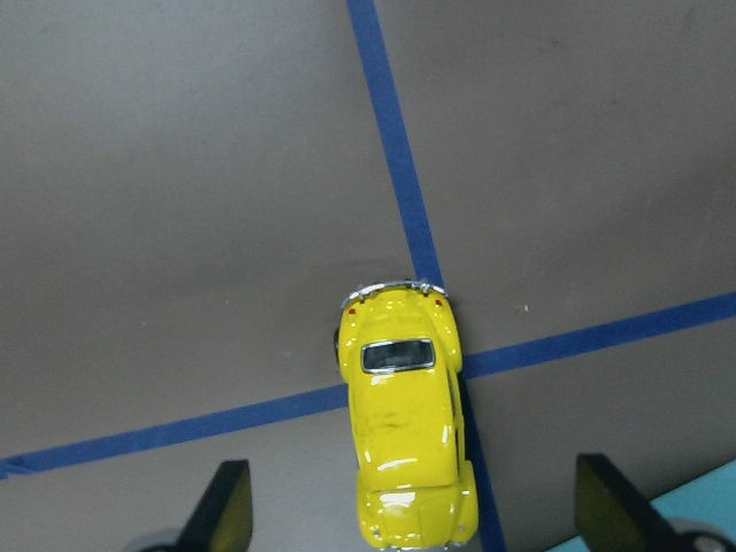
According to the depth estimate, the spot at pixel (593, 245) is 21 cm from the camera.
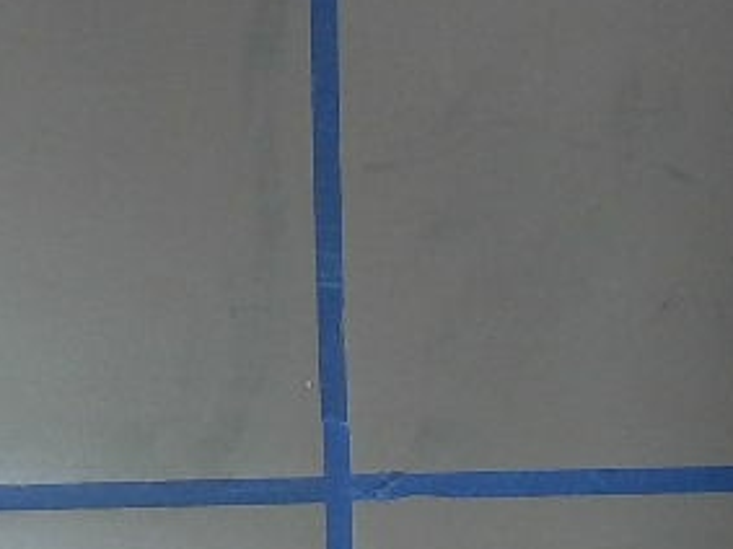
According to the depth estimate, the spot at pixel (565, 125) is 46 cm from the camera.
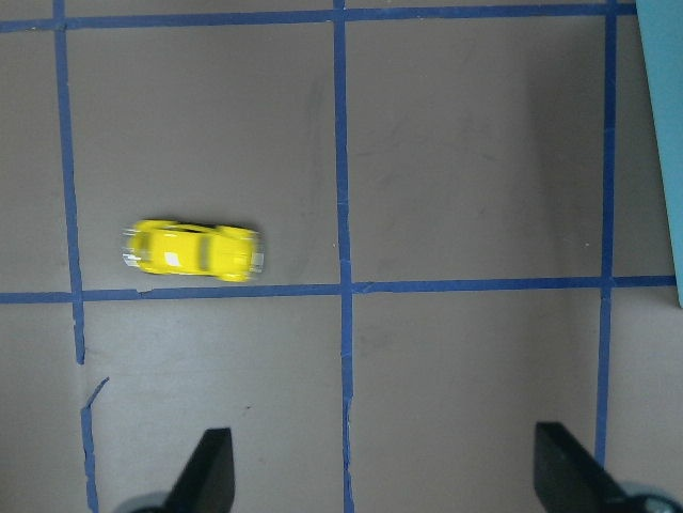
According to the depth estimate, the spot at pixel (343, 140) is 44 cm from the camera.
